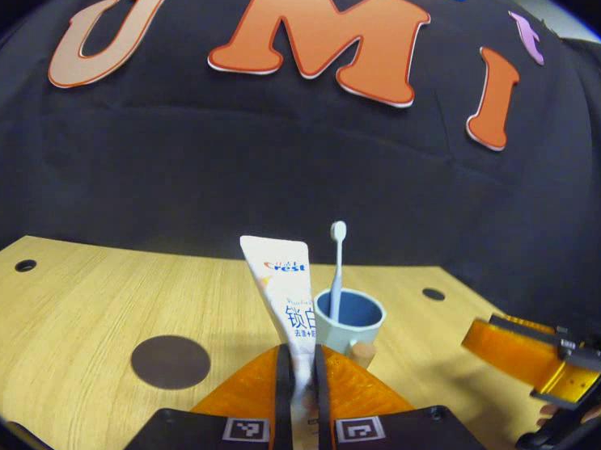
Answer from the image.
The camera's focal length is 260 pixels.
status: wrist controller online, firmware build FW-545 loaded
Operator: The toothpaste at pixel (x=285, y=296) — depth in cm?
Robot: 13.8 centimetres
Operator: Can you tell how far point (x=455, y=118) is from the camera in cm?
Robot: 45.8 centimetres
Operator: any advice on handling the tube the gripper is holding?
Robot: Keep the grip light so the soft tube doesn't get squeezed and push out its contents.
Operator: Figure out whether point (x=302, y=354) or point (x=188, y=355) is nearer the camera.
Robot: point (x=302, y=354)
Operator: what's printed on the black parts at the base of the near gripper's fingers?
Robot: Each one has a square black-and-white fiducial-style marker.
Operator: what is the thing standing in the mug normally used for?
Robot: It's a toothbrush, used for cleaning teeth.
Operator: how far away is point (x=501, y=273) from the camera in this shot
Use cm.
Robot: 73.6 centimetres
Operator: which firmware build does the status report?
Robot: The status reports firmware build FW-545.
